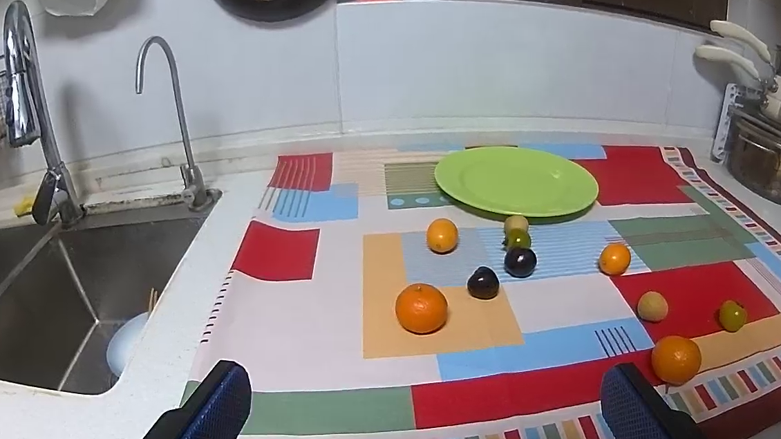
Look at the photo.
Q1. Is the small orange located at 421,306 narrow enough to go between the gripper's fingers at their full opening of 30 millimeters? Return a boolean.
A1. false

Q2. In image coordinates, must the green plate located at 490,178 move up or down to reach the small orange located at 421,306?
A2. down

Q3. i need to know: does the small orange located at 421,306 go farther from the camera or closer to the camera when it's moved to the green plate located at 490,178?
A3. farther

